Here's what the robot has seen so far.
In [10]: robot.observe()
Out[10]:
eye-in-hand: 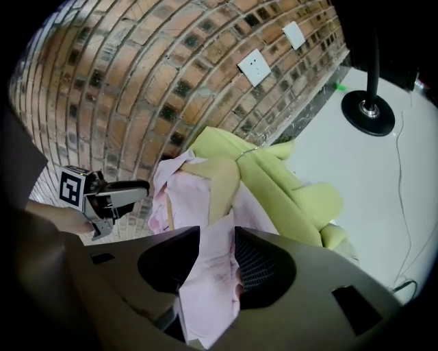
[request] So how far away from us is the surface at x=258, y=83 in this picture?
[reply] The camera is 28.2 cm from the surface at x=258, y=83.
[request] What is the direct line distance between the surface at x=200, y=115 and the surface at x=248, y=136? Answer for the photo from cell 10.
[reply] It's about 23.3 cm.
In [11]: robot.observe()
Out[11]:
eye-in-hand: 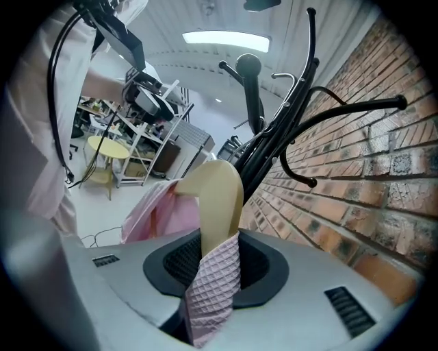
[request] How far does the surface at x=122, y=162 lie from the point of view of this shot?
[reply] 144.1 cm from the camera.
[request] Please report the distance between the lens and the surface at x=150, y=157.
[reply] 197.8 cm, roughly.
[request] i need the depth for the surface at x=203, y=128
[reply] 496.1 cm from the camera.
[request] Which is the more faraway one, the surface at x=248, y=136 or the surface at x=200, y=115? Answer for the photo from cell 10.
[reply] The surface at x=248, y=136 is the more distant one.
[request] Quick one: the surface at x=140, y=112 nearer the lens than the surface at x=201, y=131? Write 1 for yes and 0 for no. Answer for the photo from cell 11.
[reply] 1
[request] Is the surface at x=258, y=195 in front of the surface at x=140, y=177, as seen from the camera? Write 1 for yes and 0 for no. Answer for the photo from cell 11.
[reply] 1
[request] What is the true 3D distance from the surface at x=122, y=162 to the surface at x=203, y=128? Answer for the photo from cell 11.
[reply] Estimated: 425.8 cm.
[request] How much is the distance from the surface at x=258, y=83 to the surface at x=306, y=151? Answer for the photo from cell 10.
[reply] I'd say 42.7 cm.
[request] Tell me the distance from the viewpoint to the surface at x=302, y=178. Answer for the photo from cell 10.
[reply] Somewhere near 42.3 cm.
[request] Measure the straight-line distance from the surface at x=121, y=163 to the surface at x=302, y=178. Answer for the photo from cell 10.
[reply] Estimated: 81.4 cm.
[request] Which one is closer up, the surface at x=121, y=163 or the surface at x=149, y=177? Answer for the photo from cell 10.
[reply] The surface at x=121, y=163 is closer.
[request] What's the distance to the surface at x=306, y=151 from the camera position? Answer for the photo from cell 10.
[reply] Looks like 44.4 cm.
